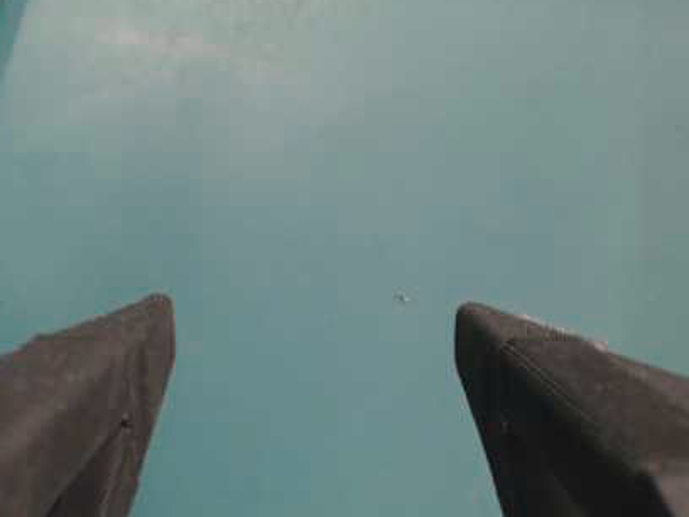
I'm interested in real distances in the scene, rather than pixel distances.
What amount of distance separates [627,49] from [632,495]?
0.233 meters

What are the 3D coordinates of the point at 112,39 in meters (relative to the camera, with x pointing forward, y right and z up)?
(0.294, -0.064, 0.060)

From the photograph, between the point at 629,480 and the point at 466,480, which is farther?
the point at 466,480

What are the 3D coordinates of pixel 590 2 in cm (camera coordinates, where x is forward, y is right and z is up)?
(31.4, 7.1, 7.4)

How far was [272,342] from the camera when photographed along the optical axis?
0.259 metres

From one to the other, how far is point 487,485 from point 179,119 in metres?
0.123

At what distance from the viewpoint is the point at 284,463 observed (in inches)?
9.70

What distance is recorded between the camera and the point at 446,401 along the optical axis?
0.843 ft

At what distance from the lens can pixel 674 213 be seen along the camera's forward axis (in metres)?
0.285

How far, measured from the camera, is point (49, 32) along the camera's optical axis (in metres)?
0.293

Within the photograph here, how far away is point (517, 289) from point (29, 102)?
0.137m

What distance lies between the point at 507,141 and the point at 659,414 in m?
0.191

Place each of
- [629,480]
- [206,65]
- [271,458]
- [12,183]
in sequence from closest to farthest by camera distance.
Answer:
[629,480] < [271,458] < [12,183] < [206,65]

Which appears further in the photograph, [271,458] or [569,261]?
[569,261]

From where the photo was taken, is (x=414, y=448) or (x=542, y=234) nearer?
(x=414, y=448)

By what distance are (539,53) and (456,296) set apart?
8.0 centimetres

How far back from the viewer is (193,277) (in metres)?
0.265

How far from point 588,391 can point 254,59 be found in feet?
0.653

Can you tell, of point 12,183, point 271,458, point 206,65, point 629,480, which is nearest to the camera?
point 629,480

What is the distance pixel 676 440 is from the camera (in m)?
0.100

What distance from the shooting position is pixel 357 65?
29.8 centimetres

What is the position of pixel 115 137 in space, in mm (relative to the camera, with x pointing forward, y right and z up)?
(280, -60, 32)

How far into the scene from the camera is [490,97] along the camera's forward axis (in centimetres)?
29.7
